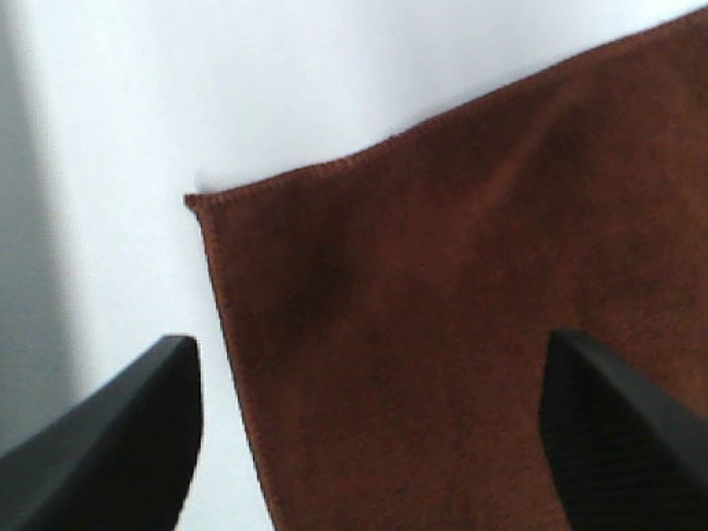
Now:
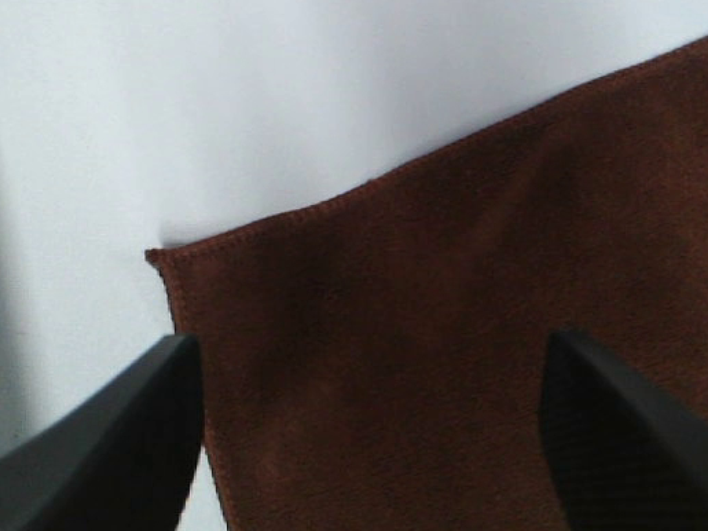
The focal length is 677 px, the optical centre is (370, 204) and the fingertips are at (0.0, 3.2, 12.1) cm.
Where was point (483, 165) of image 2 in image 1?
[497, 122]
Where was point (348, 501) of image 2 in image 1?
[365, 434]
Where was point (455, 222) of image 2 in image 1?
[470, 175]
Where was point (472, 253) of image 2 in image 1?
[485, 205]
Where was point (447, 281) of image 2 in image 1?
[461, 230]
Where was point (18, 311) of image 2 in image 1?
[65, 252]
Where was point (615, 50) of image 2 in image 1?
[623, 16]
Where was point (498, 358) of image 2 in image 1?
[507, 304]
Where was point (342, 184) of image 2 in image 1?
[365, 139]
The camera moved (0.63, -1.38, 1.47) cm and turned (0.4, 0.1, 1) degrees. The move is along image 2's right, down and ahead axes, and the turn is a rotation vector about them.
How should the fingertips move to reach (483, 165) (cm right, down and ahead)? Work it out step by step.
Same point in image 1: (497, 122)
Lens distortion: small
With the camera's turn undone = (497, 122) rotated by (-0.4, -0.1, -1) degrees = (494, 125)
Parallax in y = 125 - 165 = -40 px
Pixels from centre = 125 - 204 = -79 px
Depth = (focal length * move down - pixels from centre * move ahead) / parallax = (677 * (-1.38) - (-79) * 1.47) / (-40) = (-934.26 - (-116.13)) / (-40) = -818.13 / (-40) = 20.5 cm
Right of the camera = (x - centre x) * depth / focal length = (483 - 370) * 20.5 / 677 = 3.4 cm
Down from the camera = (y - centre y) * depth / focal length = (165 - 204) * 20.5 / 677 = -1.2 cm
Offset = (right, down, depth) - fingertips = (3.4, -1.2, 20.5) - (0.0, 3.2, 12.1) = (3.4, -4.4, 8.4) cm
Between the fingers? no
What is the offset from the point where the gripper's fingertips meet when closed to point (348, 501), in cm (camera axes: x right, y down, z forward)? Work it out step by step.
Same point in image 1: (365, 434)
Lens distortion: small
With the camera's turn undone = (365, 434) rotated by (-0.4, -0.1, -1) degrees = (368, 439)
Parallax in y = 439 - 501 = -62 px
Pixels from centre = 439 - 204 = 235 px
Depth = (focal length * move down - pixels from centre * move ahead) / parallax = (677 * (-1.38) - 235 * 1.47) / (-62) = (-934.26 - 345.45) / (-62) = -1279.71 / (-62) = 20.6 cm
Right of the camera = (x - centre x) * depth / focal length = (348 - 370) * 20.6 / 677 = -0.7 cm
Down from the camera = (y - centre y) * depth / focal length = (501 - 204) * 20.6 / 677 = 9.0 cm
Offset = (right, down, depth) - fingertips = (-0.7, 9.0, 20.6) - (0.0, 3.2, 12.1) = (-0.7, 5.8, 8.5) cm
Between the fingers? no
